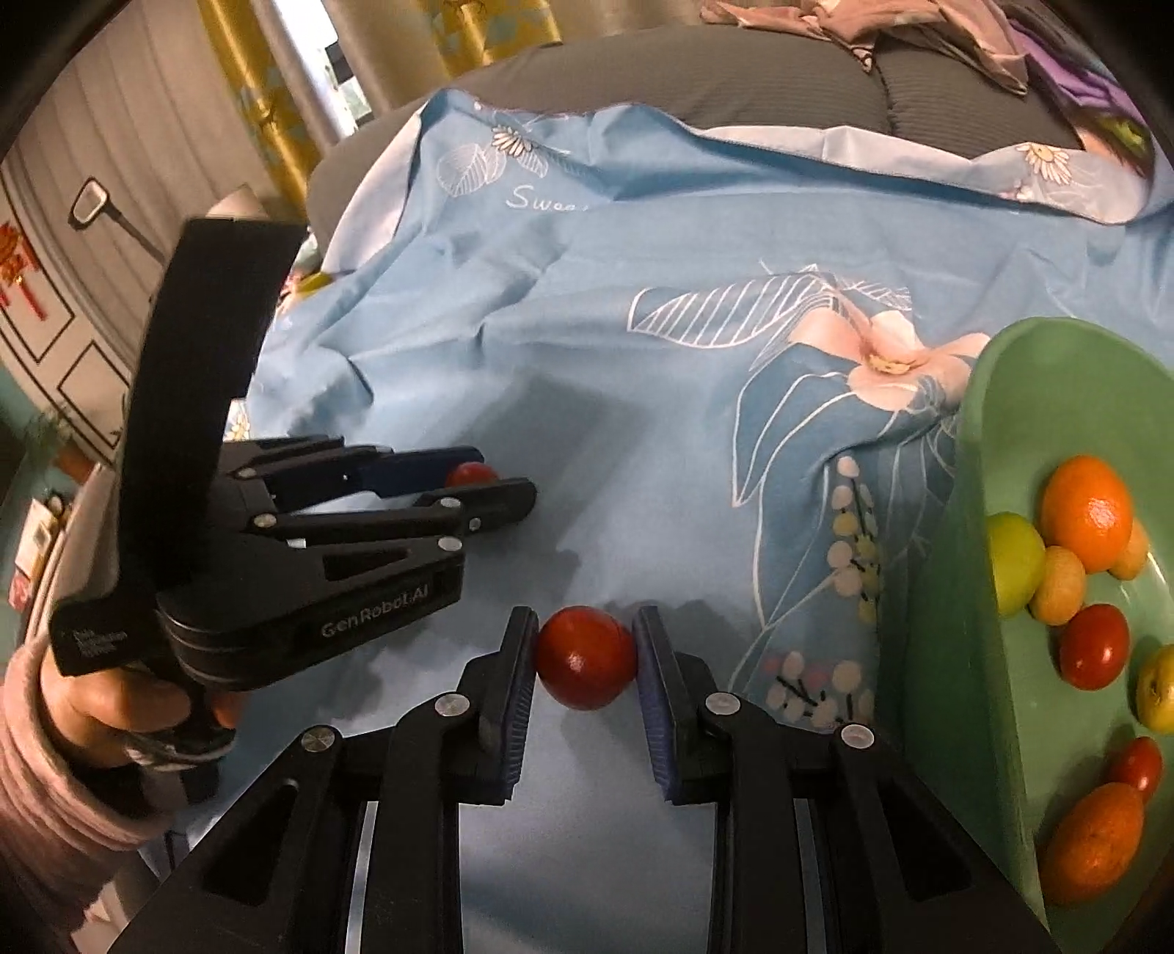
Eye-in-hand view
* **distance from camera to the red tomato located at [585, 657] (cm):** 10.5
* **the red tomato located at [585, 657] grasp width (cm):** 2.6
